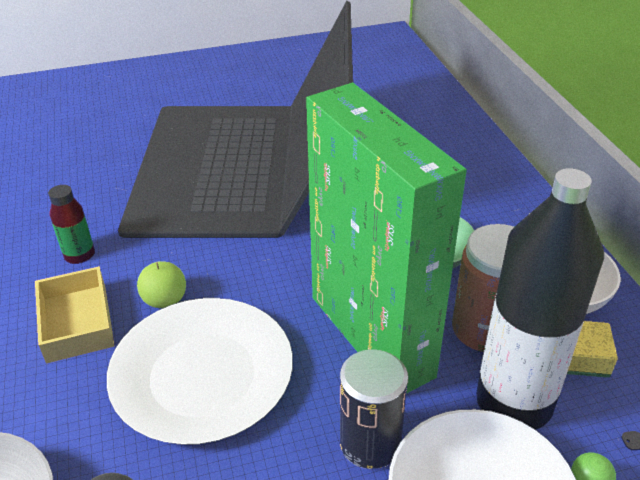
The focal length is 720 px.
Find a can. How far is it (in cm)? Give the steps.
Position in the image: (372, 407)
Opposite edges: (340, 409), (404, 409)
Size in pixels = 404 - 340 = 64 px
Physical size ~ 6.3 cm
Distance = focal length * physical size / size in pixels = 720 * 6.3 / 64 = 70.9 cm
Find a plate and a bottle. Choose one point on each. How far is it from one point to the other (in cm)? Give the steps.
Plate: pixel (199, 371), depth ~ 85.9 cm
Bottle: pixel (541, 304), depth ~ 66.7 cm
Gap across the image ~ 36.1 cm
Depth gap = 85.9 - 66.7 = 19.2 cm
Straight-line distance = sqrt(gap across the image**2 + depth gap**2) = sqrt(36.1**2 + 19.2**2) = 40.9 cm
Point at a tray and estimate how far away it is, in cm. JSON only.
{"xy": [72, 315], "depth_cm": 93.3}
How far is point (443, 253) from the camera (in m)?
0.711
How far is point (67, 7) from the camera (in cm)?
138.4
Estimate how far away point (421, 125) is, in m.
1.271
